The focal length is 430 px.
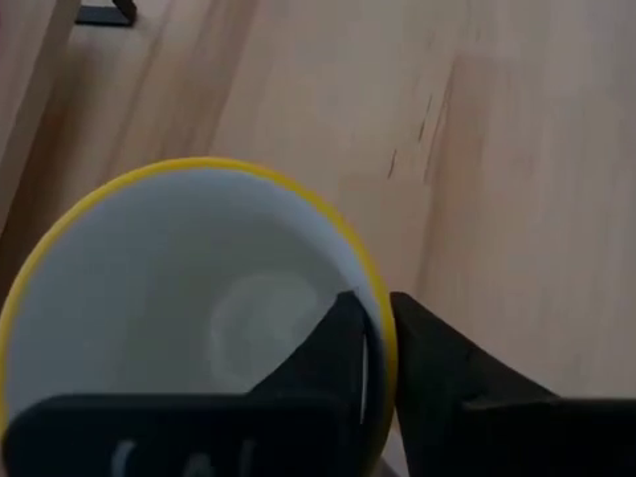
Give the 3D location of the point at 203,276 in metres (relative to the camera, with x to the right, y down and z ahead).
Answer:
(-0.036, 0.012, 0.136)

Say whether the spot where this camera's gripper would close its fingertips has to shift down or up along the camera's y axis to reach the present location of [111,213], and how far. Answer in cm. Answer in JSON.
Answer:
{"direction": "up", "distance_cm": 2.6}

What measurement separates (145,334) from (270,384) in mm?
80

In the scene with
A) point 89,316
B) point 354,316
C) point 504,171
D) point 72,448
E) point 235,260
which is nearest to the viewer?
point 72,448

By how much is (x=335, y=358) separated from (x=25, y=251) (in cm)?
21.2

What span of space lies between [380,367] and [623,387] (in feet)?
0.483

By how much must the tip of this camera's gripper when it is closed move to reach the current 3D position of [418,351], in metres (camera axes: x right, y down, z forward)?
(0.002, 0.000, -0.033)

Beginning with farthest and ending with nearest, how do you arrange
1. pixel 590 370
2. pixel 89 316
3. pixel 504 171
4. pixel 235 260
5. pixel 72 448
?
pixel 504 171, pixel 590 370, pixel 235 260, pixel 89 316, pixel 72 448

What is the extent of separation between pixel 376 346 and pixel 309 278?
0.055 metres

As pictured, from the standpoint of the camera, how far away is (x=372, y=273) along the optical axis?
0.090 m

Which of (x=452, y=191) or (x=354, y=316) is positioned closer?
(x=354, y=316)

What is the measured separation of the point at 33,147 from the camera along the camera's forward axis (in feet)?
0.776

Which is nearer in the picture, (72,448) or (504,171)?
(72,448)

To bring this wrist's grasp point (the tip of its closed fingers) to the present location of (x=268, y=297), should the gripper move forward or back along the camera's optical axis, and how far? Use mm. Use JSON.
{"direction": "forward", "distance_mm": 35}

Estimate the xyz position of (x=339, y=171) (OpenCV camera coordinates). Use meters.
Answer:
(0.011, -0.033, 0.211)

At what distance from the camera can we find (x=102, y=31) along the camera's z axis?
0.823 ft

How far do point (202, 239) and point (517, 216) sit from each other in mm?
143

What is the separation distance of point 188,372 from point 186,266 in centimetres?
3.4

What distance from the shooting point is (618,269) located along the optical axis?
0.182 meters

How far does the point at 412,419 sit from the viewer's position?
79 millimetres

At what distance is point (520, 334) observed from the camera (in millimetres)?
181

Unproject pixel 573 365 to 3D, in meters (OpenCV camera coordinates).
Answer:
(0.109, 0.054, 0.175)

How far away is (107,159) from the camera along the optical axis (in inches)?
9.02

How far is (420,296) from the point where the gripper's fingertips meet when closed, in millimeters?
88

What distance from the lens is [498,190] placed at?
198 mm

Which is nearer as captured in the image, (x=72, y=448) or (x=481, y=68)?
(x=72, y=448)

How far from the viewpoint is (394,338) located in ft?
0.286
